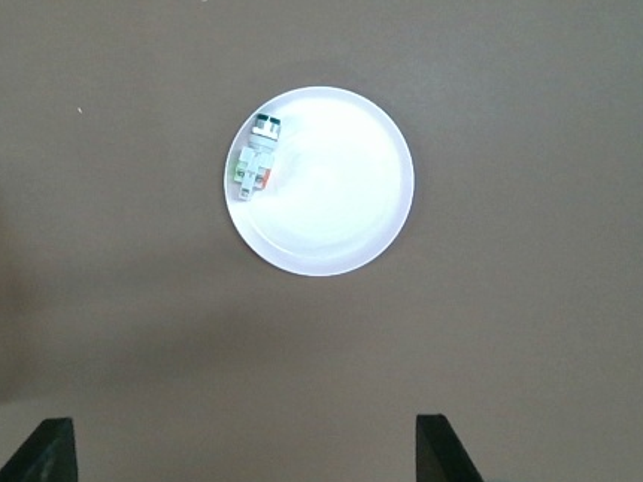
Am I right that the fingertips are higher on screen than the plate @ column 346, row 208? No.
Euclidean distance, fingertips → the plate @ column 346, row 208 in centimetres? Distance is 42.6 cm.
